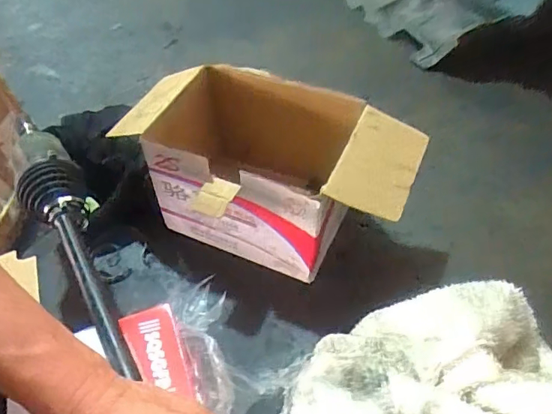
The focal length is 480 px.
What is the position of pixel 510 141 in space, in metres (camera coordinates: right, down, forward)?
(0.417, -0.116, 0.881)

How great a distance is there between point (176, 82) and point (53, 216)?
0.315 meters

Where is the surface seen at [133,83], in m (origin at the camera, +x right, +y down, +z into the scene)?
(-0.349, -0.301, 1.178)

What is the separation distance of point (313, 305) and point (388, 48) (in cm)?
67.3

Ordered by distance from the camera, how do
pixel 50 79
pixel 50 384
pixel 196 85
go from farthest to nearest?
pixel 50 79 > pixel 196 85 > pixel 50 384

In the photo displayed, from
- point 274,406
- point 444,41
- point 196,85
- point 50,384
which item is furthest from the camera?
point 444,41

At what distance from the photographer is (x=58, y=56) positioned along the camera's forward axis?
1215mm

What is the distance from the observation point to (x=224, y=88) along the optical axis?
2.645 feet

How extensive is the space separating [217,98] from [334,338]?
18.18 inches

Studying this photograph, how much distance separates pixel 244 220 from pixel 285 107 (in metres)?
0.214

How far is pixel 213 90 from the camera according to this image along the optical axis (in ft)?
2.691

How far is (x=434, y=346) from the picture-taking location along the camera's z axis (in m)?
0.495

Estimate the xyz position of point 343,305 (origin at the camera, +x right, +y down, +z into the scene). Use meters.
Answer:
(0.110, 0.161, 0.788)

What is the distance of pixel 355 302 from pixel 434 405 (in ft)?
1.154

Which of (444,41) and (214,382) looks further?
(444,41)

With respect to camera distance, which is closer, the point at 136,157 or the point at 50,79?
the point at 136,157

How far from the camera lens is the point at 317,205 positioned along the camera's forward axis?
586 mm

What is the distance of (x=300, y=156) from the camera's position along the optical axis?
0.874 m

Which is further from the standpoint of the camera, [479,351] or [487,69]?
[487,69]

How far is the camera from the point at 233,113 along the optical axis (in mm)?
852

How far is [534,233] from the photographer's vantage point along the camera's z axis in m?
0.755

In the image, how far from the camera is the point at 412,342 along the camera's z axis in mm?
534

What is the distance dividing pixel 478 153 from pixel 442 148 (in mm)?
60
